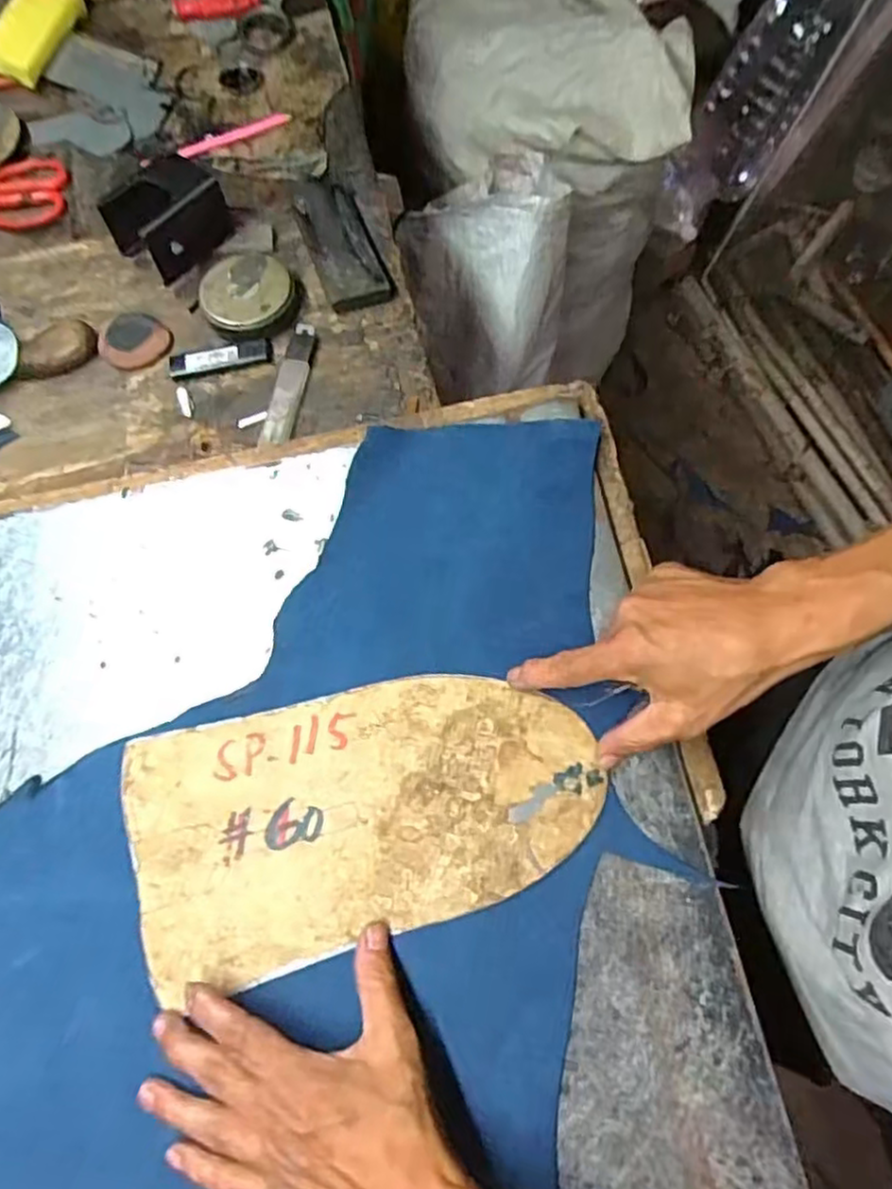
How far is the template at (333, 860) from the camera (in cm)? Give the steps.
Opposite edges: (136, 892), (607, 782)
Real size: about 29.3 cm
Size in pixels = sqrt((607 - 136)^2 + (892 - 782)^2) = 484 px
Focal length: about 700 px
Distance from the camera = focal length * real size / size in pixels = 700 * 29.3 / 484 = 42.4 cm
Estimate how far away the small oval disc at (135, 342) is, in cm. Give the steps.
Opposite edges: (98, 342), (173, 342)
Real size: about 6.1 cm
Size in pixels = 173 - 98 = 75 px
Distance from the camera = focal length * real size / size in pixels = 700 * 6.1 / 75 = 56.9 cm
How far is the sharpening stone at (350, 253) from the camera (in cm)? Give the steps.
Opposite edges: (315, 178), (365, 308)
Real size: about 11.9 cm
Size in pixels = sqrt((365 - 315)^2 + (308 - 178)^2) = 139 px
Distance from the camera = focal length * real size / size in pixels = 700 * 11.9 / 139 = 59.9 cm
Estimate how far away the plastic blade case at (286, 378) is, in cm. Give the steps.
Opposite edges: (307, 325), (274, 444)
Real size: about 9.8 cm
Size in pixels = sqrt((307 - 274)^2 + (444 - 325)^2) = 123 px
Distance from the camera = focal length * real size / size in pixels = 700 * 9.8 / 123 = 55.8 cm
